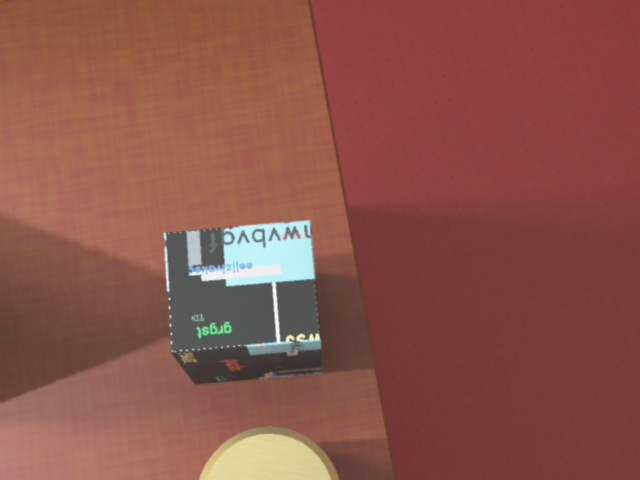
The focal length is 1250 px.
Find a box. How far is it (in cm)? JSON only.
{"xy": [243, 302], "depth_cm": 64.2}
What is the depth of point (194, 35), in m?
0.809
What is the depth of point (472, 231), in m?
1.583
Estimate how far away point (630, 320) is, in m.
1.554
